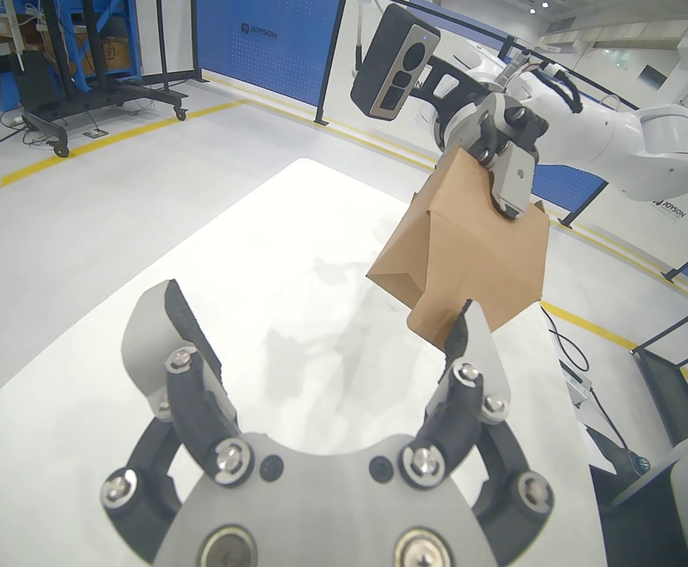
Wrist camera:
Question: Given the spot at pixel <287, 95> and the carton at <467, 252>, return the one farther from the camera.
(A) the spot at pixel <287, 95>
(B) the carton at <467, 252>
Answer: A

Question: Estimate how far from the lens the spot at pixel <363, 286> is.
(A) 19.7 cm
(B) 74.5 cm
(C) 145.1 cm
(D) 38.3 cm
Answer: D

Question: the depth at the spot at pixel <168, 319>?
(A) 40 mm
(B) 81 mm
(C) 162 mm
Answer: B

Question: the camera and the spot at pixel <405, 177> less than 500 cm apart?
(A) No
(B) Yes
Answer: B

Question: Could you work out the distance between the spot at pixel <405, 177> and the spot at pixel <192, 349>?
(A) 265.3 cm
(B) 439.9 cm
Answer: A

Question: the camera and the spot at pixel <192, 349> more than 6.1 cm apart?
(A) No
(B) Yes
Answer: B

